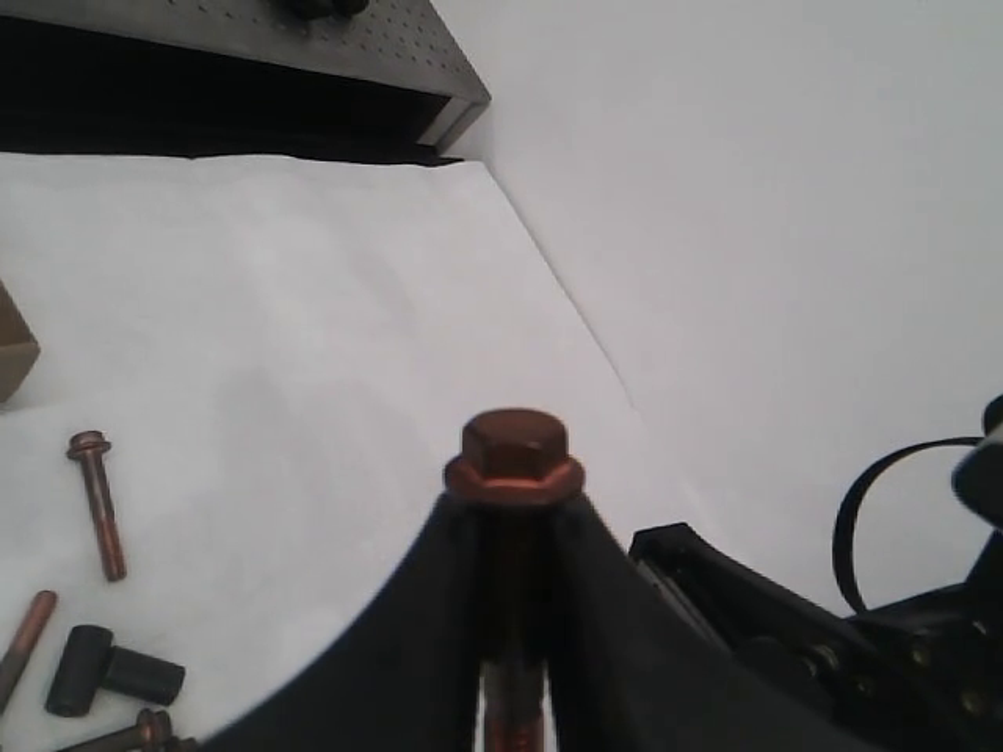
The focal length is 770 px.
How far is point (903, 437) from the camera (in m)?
0.636
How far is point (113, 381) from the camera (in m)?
0.413
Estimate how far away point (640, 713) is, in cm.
6.3
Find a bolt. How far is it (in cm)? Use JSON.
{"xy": [88, 445], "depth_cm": 37.2}
